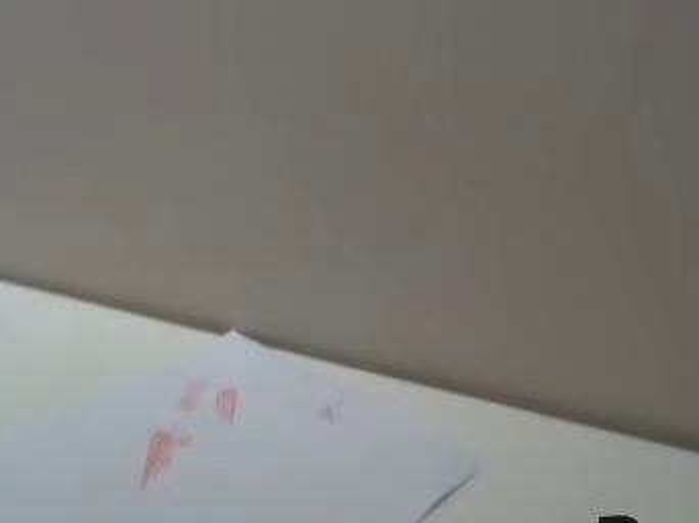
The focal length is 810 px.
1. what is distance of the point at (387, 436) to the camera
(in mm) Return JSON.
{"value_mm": 470}
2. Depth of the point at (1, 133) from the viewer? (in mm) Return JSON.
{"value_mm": 593}
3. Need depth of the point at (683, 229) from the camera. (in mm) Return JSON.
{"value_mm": 441}
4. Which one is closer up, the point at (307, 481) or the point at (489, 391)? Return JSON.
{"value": "point at (307, 481)"}
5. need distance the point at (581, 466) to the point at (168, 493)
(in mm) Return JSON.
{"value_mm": 231}
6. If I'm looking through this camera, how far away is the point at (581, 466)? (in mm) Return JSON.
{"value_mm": 448}
